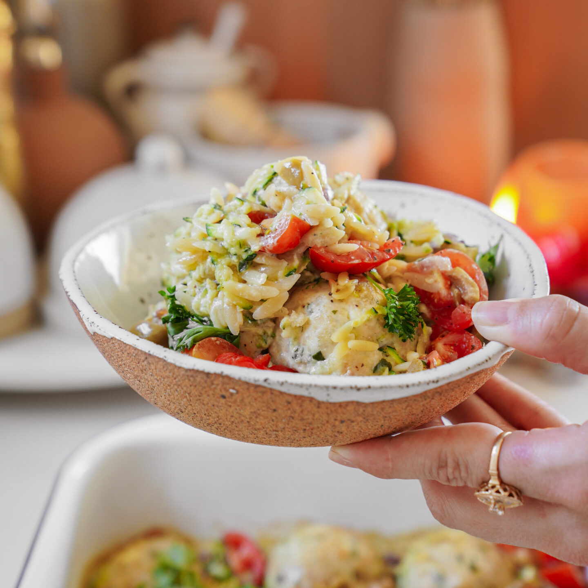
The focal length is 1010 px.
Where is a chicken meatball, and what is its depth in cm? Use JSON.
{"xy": [341, 326], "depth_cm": 33.0}
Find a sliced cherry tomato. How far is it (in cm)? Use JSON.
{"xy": [355, 257], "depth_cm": 33.6}
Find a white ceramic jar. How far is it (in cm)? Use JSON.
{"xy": [176, 82], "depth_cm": 73.1}
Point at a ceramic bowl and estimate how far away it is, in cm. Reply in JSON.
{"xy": [268, 395], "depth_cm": 30.0}
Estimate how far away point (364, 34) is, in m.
0.84
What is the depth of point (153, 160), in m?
0.64
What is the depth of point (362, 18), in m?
0.83
